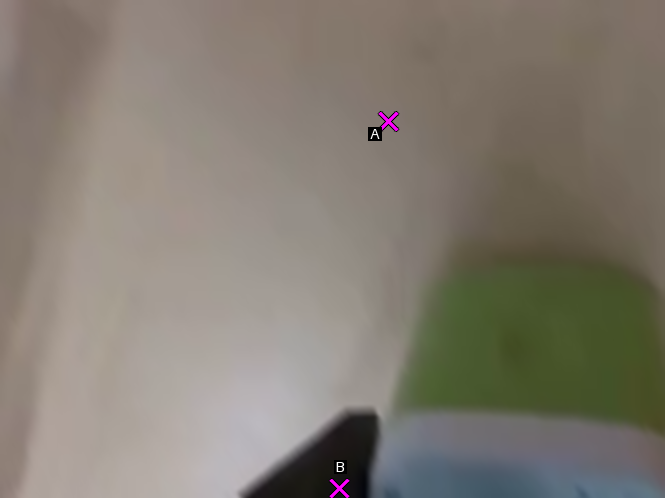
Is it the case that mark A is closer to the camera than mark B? Nope
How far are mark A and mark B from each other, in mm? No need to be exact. 44 millimeters
